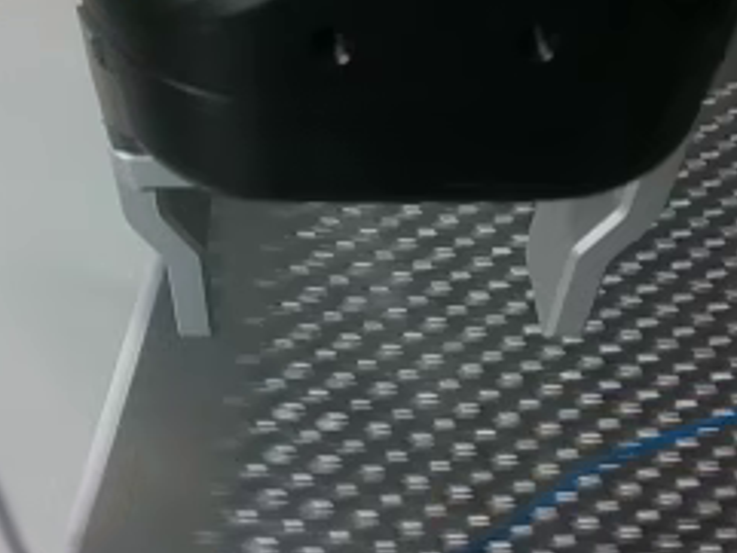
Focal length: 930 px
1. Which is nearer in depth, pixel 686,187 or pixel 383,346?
Going with pixel 383,346.
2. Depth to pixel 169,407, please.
Looks like 0.391 m.
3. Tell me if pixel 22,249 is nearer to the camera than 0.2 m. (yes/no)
No.
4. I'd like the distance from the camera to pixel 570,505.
Looks like 0.423 m.
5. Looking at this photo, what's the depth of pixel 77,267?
It's about 0.410 m away.
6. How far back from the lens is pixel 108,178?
Roughly 0.436 m.
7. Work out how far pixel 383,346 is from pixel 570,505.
That's roughly 0.109 m.
